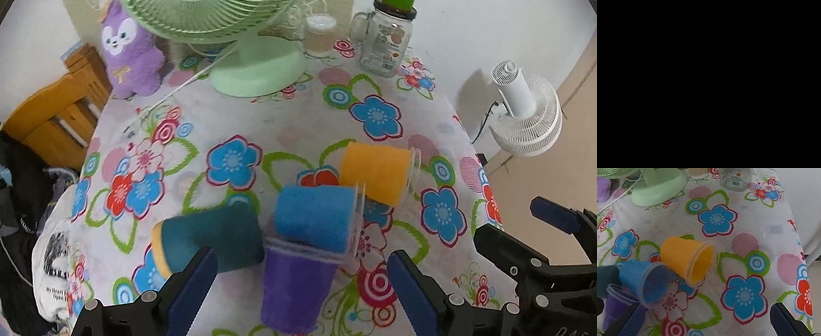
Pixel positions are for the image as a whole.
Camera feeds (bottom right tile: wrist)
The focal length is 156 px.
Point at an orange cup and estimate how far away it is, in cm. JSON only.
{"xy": [688, 259], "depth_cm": 21.7}
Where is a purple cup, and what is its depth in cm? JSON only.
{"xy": [615, 306], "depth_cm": 19.9}
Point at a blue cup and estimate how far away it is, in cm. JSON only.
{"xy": [646, 280], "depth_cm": 22.6}
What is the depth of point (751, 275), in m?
0.27
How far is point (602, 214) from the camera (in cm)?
40.7
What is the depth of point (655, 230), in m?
0.34
